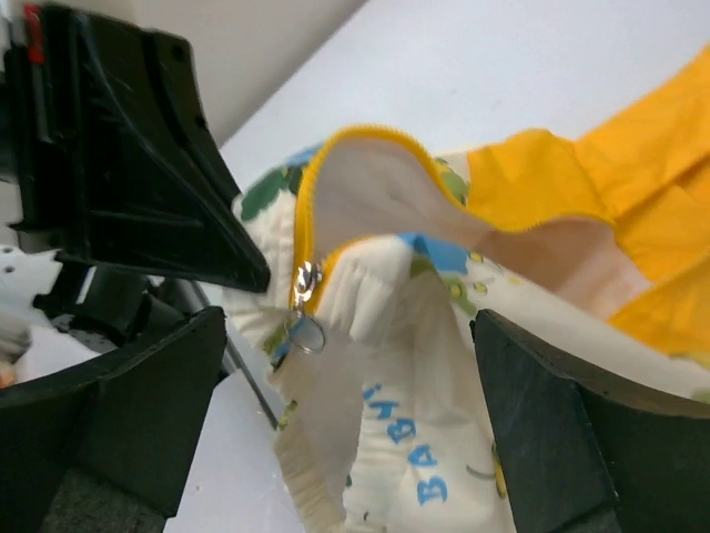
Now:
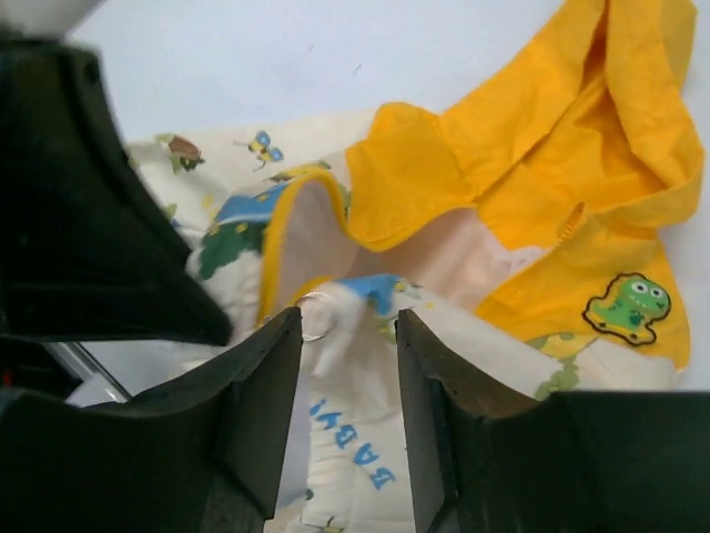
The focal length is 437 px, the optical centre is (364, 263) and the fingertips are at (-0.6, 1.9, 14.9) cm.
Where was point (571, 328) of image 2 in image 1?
out of view
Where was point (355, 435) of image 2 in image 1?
[413, 432]
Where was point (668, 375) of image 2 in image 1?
out of view
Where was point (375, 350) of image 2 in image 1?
[444, 332]
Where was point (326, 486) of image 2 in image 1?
[369, 480]
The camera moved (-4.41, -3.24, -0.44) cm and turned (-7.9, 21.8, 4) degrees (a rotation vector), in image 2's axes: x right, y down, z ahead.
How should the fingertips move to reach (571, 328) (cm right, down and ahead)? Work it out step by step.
Same point in image 1: out of view, so can't triangulate
Depth ≈ 29.9 cm
Right of the camera = (x - centre x) * depth / focal length = (571 - 364) * 29.9 / 437 = 14.2 cm
Down from the camera = (y - centre y) * depth / focal length = (328 - 263) * 29.9 / 437 = 4.4 cm
Offset = (right, down, depth) - fingertips = (14.2, 4.4, 29.9) - (-0.6, 1.9, 14.9) = (14.8, 2.5, 15.0) cm
Would the fingertips close on that exact spot? no
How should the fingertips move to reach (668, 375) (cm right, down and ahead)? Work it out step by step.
Same point in image 1: out of view, so can't triangulate
Depth ≈ 27.1 cm
Right of the camera ≈ 19.1 cm
Down from the camera ≈ 7.1 cm
Offset = (right, down, depth) - fingertips = (19.1, 7.1, 27.1) - (-0.6, 1.9, 14.9) = (19.7, 5.2, 12.2) cm
Would the fingertips close on that exact spot? no
